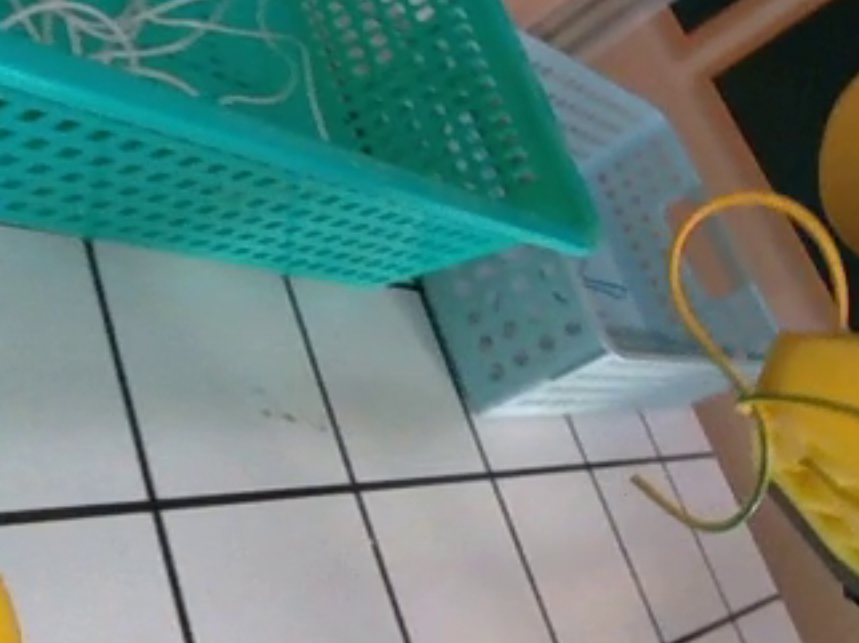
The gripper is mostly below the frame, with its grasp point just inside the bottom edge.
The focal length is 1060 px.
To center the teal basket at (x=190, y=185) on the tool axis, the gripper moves 84 mm to the left and 58 mm down.
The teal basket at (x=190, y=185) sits 329 mm from the camera.
